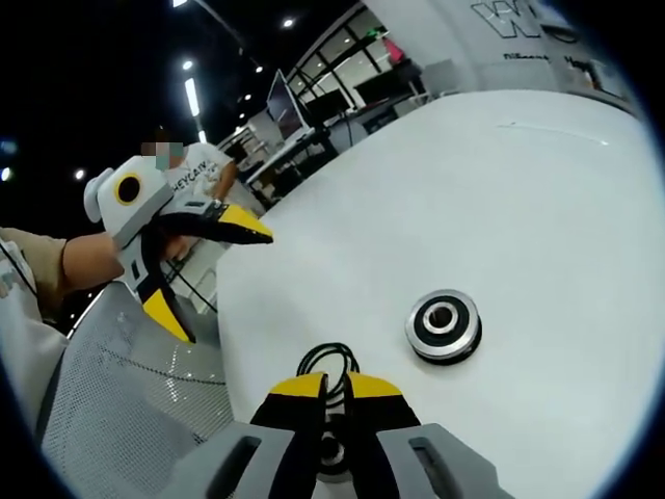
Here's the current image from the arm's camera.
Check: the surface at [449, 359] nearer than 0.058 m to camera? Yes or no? no
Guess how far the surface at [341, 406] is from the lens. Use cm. 11.9 cm
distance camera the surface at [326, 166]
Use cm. 58.5 cm
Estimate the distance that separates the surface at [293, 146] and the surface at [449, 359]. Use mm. 661 mm
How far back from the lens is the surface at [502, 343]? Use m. 0.093 m
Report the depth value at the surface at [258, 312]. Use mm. 246 mm
